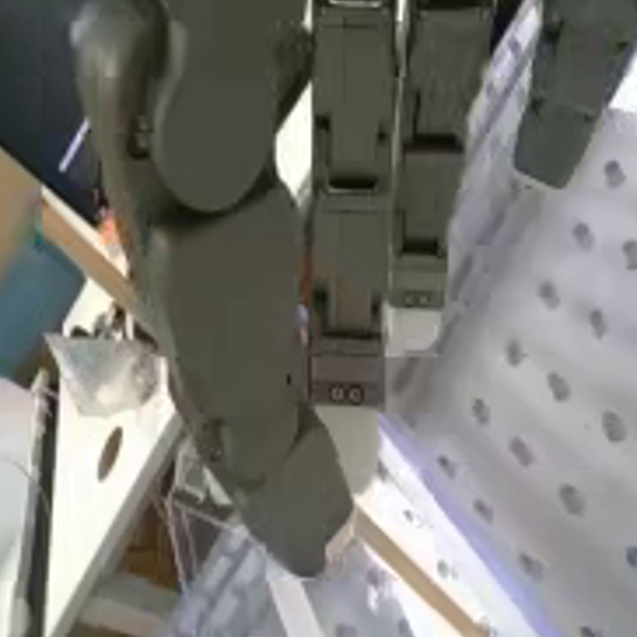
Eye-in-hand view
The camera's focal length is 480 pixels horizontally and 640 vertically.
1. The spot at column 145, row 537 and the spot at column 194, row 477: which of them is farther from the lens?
spot at column 145, row 537
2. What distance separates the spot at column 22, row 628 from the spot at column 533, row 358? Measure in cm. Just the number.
77.4
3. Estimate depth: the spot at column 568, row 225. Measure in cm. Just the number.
21.9
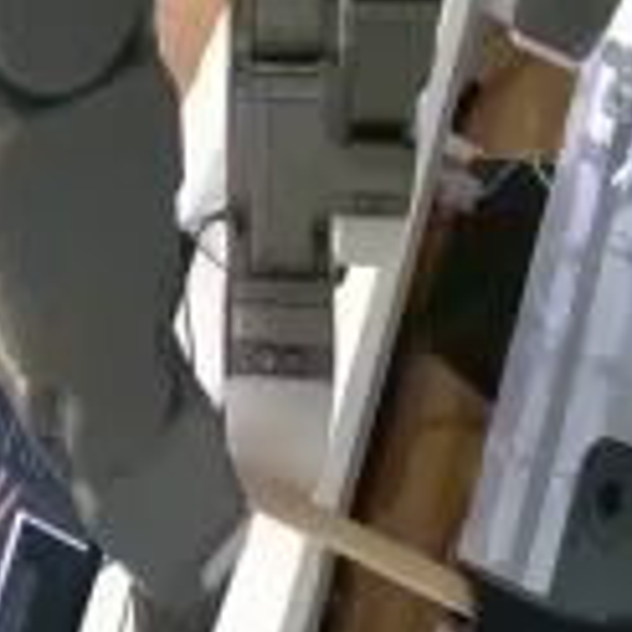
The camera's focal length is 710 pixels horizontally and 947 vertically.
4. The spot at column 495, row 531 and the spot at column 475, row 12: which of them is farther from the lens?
spot at column 475, row 12
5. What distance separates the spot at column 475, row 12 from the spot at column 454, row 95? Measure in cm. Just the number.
5.7
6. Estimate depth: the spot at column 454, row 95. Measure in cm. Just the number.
57.1
